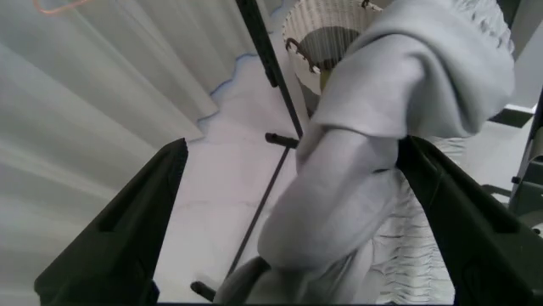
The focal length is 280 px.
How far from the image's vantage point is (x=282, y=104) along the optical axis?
1419 millimetres

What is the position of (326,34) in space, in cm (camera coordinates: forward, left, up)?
(116.5, -23.9, 50.8)

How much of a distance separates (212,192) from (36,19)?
866 mm

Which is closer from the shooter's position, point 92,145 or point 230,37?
point 92,145

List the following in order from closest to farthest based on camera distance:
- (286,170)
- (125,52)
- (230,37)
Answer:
(125,52) → (286,170) → (230,37)

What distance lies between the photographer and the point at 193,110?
4.610ft

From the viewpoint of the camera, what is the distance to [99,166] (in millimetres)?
1102

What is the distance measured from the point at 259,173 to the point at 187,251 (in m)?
0.46

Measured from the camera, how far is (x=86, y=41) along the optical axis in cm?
91.8

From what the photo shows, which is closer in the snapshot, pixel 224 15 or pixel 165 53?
pixel 165 53

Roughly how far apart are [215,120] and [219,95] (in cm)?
17.3

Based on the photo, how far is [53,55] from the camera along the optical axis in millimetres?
860

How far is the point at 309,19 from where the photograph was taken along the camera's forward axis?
111.0 cm

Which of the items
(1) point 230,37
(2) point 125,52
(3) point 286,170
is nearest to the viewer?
(2) point 125,52

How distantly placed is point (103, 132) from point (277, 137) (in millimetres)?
730

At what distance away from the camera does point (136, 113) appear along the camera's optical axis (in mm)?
1179

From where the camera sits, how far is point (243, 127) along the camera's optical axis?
142.8 cm

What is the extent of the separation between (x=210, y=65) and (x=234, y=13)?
0.30 metres

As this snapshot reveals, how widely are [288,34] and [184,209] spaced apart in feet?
2.93

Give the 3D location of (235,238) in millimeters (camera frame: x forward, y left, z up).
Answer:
(1162, 145, -354)

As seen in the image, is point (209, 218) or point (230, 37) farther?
point (230, 37)

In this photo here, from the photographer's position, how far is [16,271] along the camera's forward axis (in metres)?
0.95

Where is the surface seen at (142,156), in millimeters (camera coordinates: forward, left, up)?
(1269, 585, -12)
